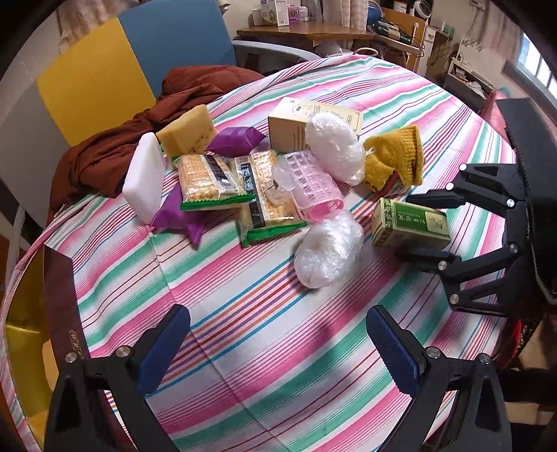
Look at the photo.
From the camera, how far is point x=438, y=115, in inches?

10.7 in

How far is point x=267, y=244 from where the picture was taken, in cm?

18.1 cm

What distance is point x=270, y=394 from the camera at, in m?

0.128 m

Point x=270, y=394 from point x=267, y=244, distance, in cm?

12.2 cm

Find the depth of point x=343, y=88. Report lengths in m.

0.296 m

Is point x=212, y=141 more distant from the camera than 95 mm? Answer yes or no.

yes

